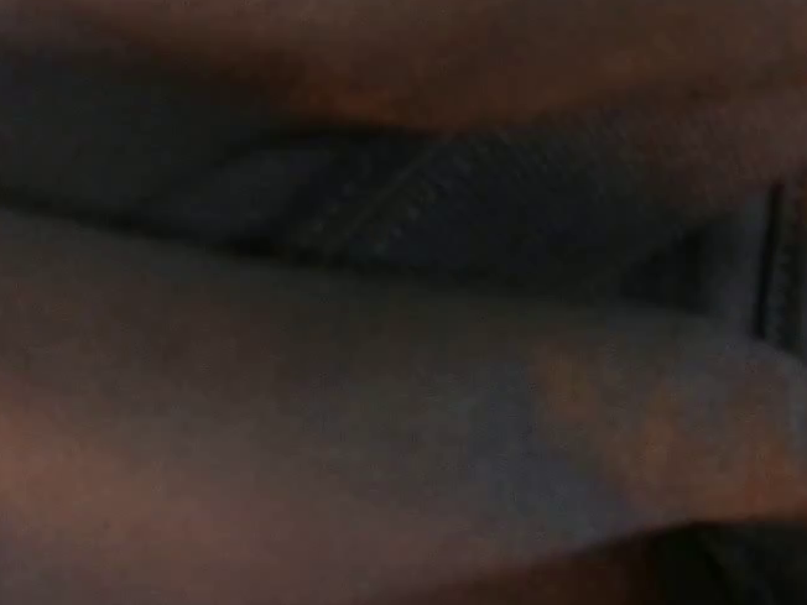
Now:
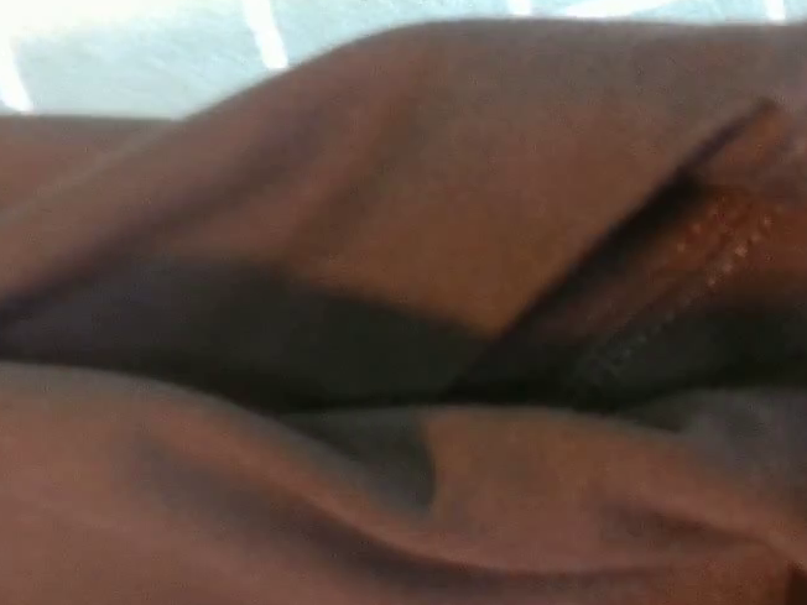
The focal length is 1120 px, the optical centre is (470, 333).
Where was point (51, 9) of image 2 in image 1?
out of view
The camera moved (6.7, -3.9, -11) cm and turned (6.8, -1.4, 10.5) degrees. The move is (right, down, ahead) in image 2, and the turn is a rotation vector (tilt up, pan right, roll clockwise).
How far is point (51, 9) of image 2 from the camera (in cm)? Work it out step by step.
In image 1: out of view, so can't triangulate
Estimated depth ≈ 20.2 cm
